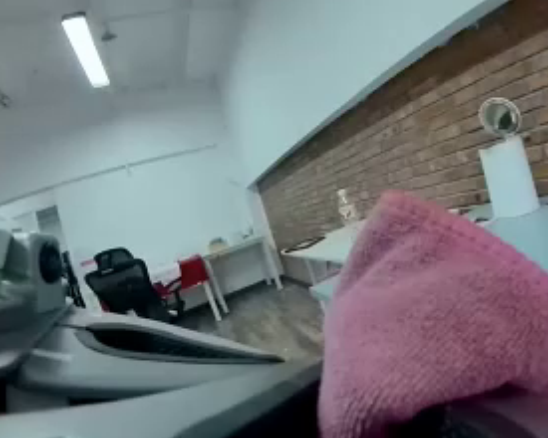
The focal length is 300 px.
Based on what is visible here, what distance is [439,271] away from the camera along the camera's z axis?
0.253 feet

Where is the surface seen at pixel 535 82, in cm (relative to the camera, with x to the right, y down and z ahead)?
(80.3, -45.3, 66.7)

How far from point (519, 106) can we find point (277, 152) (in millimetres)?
2160

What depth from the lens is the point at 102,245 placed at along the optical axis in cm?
418.9

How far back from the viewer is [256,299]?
396.3 cm

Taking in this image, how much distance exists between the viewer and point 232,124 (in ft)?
14.114

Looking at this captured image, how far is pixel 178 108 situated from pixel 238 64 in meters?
1.489

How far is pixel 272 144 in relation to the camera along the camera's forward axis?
2883mm

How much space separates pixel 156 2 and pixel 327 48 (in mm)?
2242

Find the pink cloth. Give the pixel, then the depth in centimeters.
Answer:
(441, 319), 6.9 centimeters

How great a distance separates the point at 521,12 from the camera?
62.8 centimetres

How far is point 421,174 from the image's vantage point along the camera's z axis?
130.9 centimetres

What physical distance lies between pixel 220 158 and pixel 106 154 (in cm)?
162.5

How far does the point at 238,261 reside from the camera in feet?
14.466

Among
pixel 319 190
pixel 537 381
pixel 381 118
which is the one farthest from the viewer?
pixel 319 190

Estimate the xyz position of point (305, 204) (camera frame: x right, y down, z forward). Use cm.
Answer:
(29.8, -14.3, 286.3)

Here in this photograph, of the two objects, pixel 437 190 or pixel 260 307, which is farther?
pixel 260 307

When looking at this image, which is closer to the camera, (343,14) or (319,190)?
(343,14)
